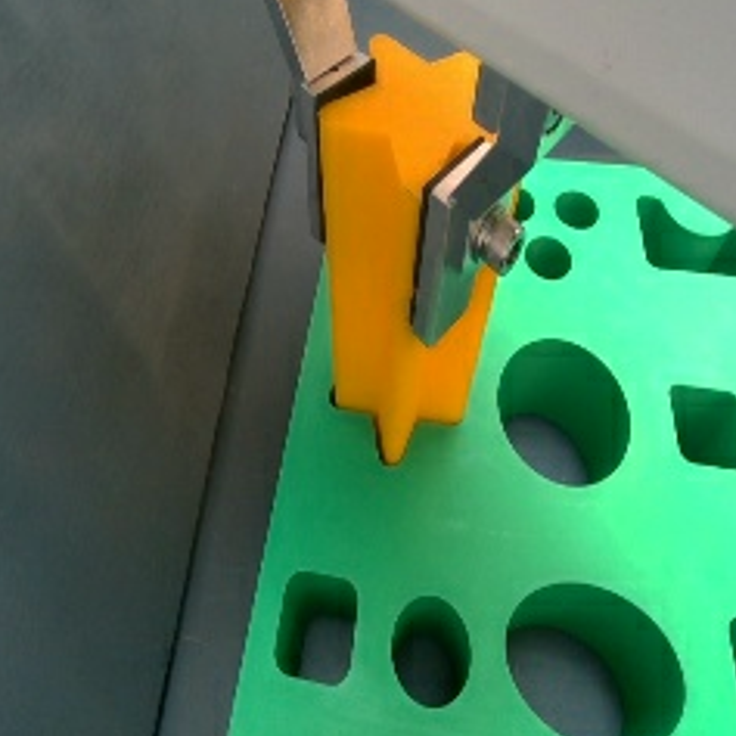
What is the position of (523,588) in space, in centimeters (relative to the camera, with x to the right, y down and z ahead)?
(5.4, 5.8, 17.2)

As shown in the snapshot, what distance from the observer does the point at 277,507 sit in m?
0.187

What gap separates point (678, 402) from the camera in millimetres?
212

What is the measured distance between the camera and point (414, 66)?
5.53 inches

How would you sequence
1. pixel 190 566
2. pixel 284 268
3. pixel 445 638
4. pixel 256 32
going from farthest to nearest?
pixel 256 32
pixel 284 268
pixel 190 566
pixel 445 638

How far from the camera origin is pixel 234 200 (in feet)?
0.973

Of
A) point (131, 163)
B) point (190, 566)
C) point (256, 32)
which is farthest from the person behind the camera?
point (256, 32)

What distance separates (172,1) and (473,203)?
0.892 feet

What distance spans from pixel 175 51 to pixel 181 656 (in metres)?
0.254

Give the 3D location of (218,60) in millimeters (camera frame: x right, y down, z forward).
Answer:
(-99, -153, 315)

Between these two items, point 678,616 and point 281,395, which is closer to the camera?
point 678,616

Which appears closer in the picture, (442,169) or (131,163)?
(442,169)

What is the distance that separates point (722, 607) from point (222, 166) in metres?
0.290

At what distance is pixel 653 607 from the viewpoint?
0.168 meters

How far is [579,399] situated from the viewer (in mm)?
229

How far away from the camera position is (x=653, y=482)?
187mm

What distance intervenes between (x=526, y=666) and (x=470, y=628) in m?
0.052

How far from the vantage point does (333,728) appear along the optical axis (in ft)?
0.508

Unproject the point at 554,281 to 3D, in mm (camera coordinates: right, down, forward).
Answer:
(96, -34, 252)

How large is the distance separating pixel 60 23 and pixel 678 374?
31.5 centimetres

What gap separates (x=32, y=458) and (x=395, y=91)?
169 millimetres

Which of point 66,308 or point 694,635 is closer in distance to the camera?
point 694,635

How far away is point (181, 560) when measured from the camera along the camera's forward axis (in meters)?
0.219
